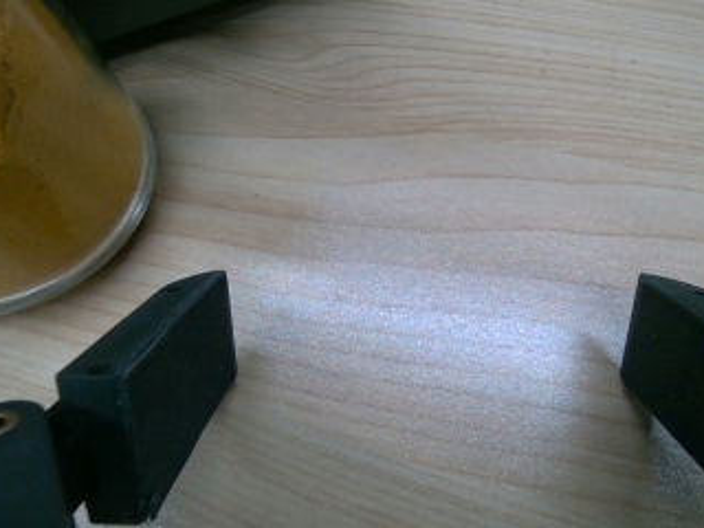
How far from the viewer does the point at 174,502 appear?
0.069 m

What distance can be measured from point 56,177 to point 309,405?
0.049 metres

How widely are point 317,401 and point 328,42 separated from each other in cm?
8.7

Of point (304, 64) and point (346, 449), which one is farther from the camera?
point (304, 64)

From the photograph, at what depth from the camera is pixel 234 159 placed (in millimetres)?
100

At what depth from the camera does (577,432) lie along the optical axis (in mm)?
71

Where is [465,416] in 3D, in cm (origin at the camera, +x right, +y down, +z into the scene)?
(1.8, 2.4, 7.3)

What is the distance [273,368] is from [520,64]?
0.295 ft

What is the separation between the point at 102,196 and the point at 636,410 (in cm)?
9.1

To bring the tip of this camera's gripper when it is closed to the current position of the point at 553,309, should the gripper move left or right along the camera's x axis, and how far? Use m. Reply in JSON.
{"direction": "right", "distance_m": 0.018}

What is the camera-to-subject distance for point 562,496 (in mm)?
67

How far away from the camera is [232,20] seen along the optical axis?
12.3cm

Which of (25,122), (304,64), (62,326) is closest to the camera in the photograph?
(25,122)

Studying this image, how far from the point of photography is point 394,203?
9.3 centimetres

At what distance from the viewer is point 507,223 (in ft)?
0.296

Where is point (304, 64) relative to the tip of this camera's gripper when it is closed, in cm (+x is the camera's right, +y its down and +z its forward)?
(-2.8, -5.6, 0.2)

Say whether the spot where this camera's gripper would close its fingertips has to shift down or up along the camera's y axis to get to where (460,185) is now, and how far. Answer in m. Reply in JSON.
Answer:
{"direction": "up", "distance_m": 0.024}

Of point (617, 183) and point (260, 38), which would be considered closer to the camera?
point (617, 183)

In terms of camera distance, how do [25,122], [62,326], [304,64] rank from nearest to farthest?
1. [25,122]
2. [62,326]
3. [304,64]

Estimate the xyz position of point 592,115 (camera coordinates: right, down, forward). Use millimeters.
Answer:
(54, -33, 103)

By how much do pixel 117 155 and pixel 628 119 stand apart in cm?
10.3

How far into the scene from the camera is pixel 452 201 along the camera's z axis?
3.67 inches

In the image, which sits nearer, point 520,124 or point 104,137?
point 104,137

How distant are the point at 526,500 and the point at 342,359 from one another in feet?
0.113

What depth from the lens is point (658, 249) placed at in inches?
3.38

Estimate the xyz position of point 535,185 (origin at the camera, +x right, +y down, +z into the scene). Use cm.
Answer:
(3.7, -1.6, 9.4)

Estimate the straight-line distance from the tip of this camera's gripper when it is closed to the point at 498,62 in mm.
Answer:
60
